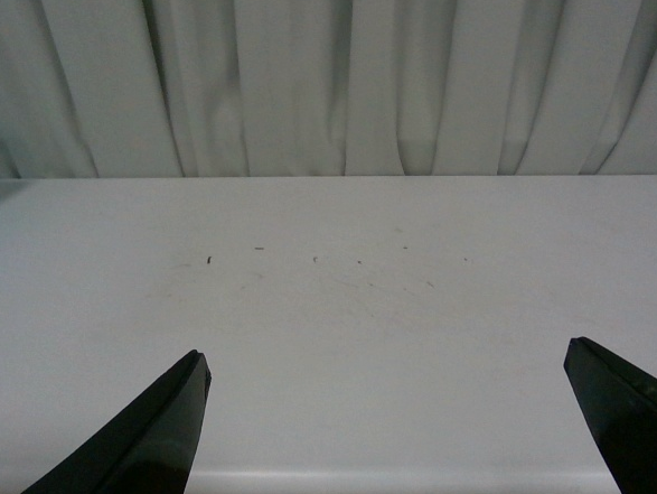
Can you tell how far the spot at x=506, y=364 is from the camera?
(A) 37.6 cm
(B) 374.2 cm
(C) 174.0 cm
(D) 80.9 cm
A
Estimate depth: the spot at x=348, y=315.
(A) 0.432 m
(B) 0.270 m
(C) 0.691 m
A
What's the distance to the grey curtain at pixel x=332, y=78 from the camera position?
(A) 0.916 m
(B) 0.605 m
B
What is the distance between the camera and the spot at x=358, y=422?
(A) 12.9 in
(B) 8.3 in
A
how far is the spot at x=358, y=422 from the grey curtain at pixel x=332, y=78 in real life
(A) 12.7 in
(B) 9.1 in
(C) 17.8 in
C
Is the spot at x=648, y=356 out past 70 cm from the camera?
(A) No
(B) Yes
A
